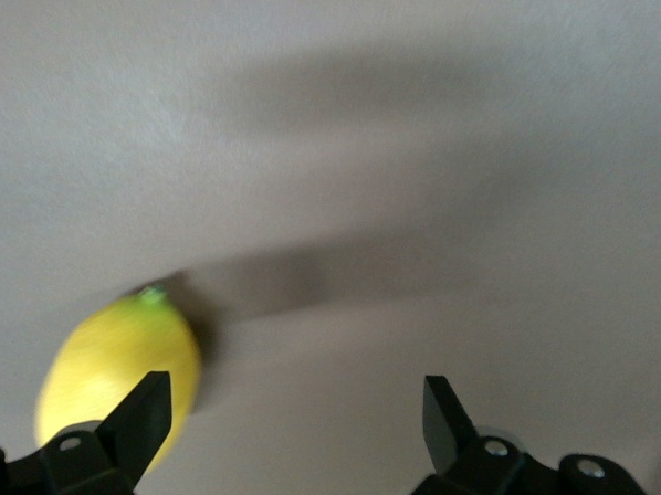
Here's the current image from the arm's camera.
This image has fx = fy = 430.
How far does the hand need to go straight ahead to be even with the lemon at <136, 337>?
2.0 centimetres
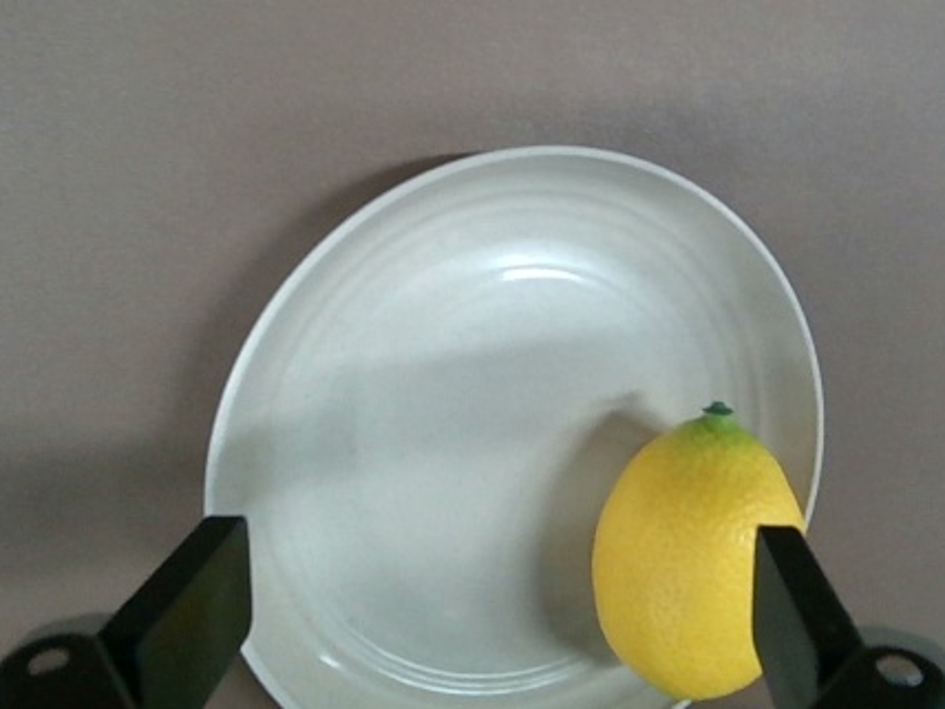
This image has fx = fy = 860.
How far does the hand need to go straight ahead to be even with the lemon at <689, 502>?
7.9 centimetres
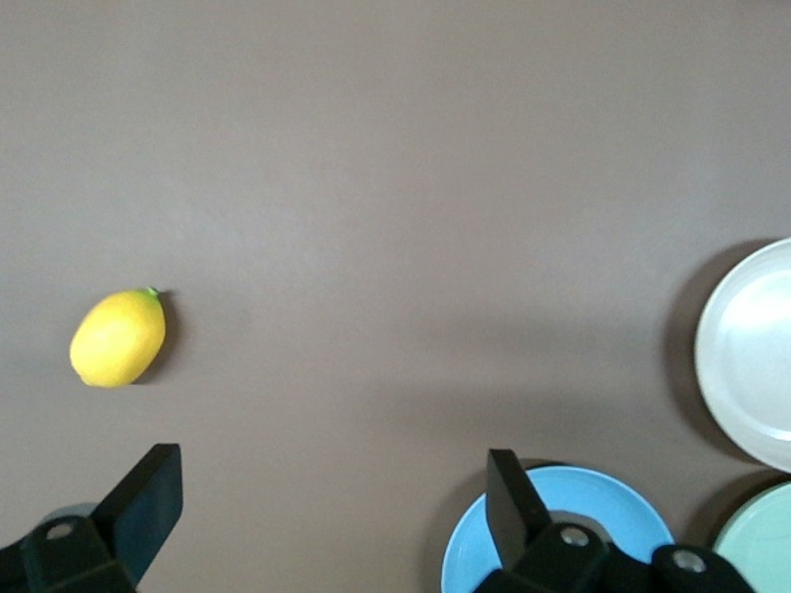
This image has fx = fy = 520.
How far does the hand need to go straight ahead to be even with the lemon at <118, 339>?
24.6 centimetres
